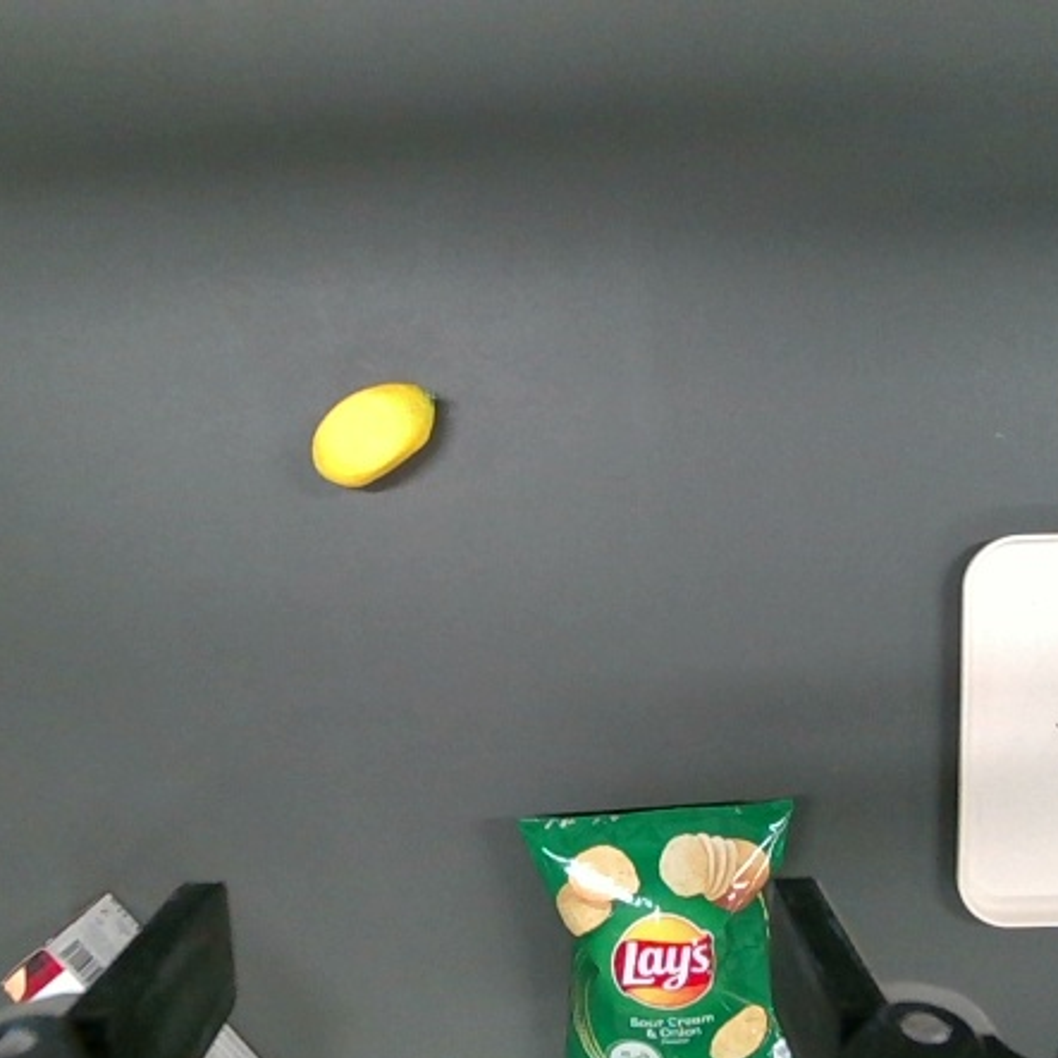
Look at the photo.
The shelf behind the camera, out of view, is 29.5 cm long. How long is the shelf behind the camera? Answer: 29.5 cm
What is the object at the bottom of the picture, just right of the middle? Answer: A bag of Lay's chips
Between the lemon near (373, 435) and the chip bag near (669, 939), what's the distance in cm? Digits only. Answer: 34.8
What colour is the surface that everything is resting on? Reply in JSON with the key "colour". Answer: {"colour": "grey"}
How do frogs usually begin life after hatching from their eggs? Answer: Most frogs begin life after hatching as tadpoles that swim in water.
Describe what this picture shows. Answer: A robot gripper's view of a grey surface with a yellow lemon-like fruit, a green bag of Lay's chips, a white tray-like object at the right edge and part of a box in the lower left corner.
How long is the lemon near (373, 435) please in cm? Digits only. Answer: 8.3
Determine whether the lemon near (373, 435) is narrower than 3 cm. Answer: no
